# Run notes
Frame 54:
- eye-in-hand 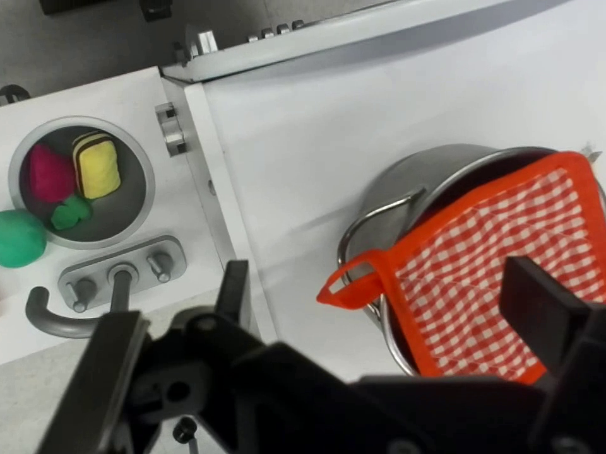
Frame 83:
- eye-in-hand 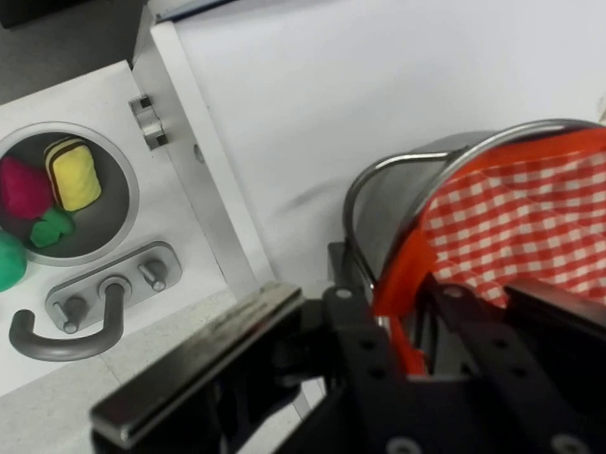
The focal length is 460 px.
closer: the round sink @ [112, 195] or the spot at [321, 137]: The spot at [321, 137].
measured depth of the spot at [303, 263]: 21 cm.
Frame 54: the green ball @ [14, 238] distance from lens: 51 cm.
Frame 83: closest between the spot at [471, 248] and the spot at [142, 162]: The spot at [471, 248].
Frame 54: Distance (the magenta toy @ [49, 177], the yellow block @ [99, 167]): 6 cm.
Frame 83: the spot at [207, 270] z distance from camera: 60 cm.
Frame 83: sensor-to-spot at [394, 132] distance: 21 cm.
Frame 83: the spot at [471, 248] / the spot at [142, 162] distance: 45 cm.
